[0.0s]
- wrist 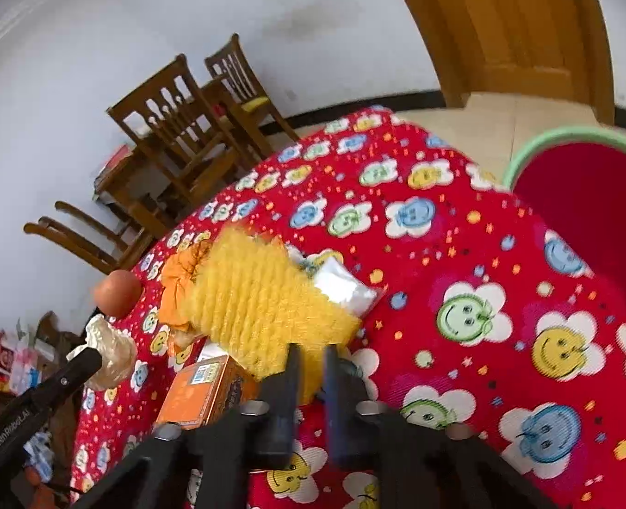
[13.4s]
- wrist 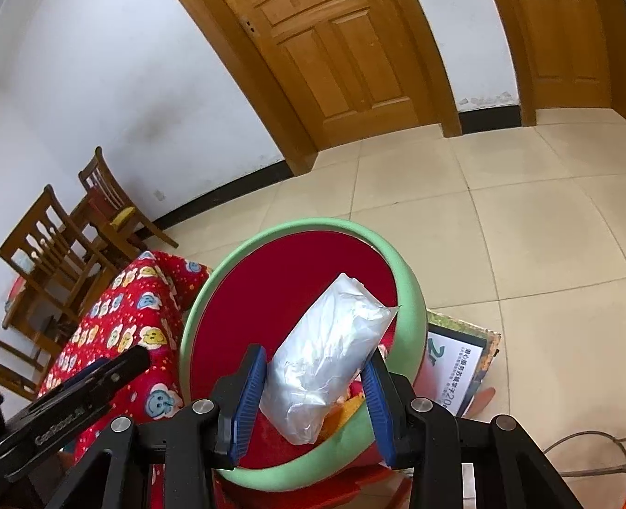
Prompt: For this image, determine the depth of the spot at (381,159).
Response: ~138.3 cm

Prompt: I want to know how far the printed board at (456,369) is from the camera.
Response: ~33.8 cm

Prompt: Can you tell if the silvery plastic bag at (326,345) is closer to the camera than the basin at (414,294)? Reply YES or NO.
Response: YES

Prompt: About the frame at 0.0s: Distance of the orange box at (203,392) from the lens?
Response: ~11.0 cm

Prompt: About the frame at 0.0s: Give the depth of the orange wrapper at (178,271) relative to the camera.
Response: ~17.1 cm

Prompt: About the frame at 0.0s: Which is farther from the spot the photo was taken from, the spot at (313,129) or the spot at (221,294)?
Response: The spot at (313,129)

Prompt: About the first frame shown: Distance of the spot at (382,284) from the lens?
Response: ~16.6 cm

